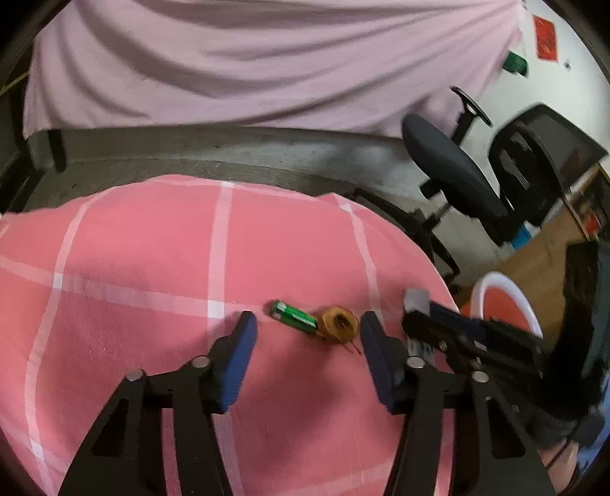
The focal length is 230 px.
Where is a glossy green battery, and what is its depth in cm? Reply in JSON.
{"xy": [282, 312], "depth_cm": 11.7}
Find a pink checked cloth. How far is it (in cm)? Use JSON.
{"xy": [115, 281], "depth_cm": 9.2}
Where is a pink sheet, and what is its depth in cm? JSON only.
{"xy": [310, 64], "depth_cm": 57.2}
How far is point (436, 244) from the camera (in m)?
0.836
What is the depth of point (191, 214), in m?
0.130
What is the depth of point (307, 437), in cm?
8.6
